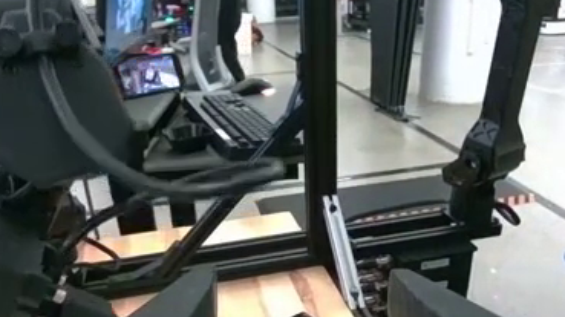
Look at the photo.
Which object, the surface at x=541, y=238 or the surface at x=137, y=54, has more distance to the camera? the surface at x=541, y=238
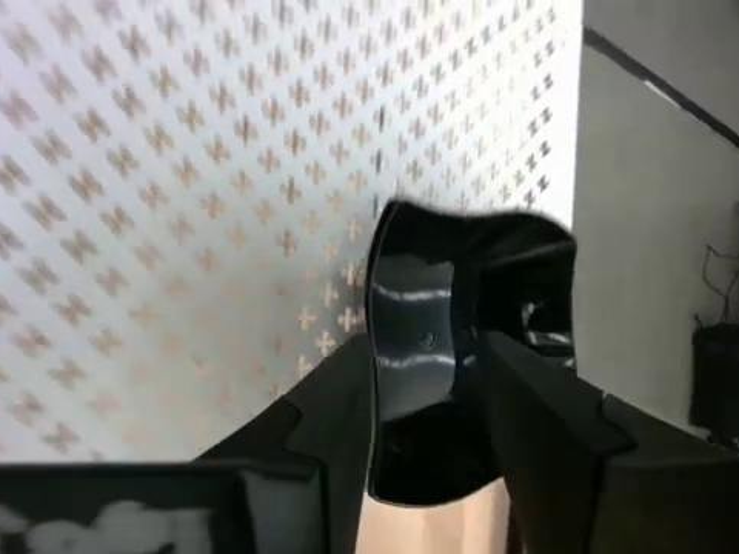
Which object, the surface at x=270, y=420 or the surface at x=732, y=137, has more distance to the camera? the surface at x=732, y=137
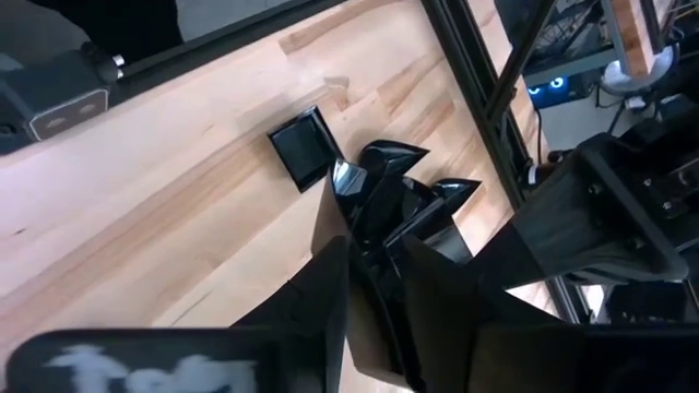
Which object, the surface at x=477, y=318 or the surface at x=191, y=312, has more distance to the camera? the surface at x=191, y=312
